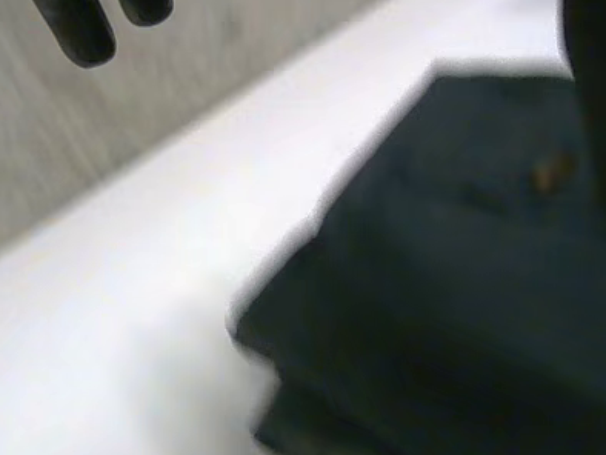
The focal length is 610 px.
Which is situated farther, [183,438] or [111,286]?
[111,286]

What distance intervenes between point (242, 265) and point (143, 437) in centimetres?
11.8

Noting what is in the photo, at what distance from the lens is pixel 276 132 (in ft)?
1.73

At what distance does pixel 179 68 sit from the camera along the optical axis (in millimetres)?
637

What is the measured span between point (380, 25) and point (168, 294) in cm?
43.3

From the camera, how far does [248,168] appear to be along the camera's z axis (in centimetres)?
48.9

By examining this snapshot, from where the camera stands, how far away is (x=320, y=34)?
72.3 cm

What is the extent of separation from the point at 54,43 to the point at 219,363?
40.3 centimetres

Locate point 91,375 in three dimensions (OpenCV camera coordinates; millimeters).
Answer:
(-117, 82, 343)

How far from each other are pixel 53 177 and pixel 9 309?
17.0cm

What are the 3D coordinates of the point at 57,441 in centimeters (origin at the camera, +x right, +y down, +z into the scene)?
(-12.2, 10.7, 30.9)

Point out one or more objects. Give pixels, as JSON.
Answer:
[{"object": "folded garment", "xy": [492, 332]}]

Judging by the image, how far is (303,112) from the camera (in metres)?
0.54

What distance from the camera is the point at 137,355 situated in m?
0.34

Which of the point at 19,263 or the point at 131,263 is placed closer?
the point at 131,263

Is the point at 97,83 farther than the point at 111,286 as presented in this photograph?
Yes

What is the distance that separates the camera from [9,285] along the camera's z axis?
508mm

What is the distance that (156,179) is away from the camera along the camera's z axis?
0.57 meters
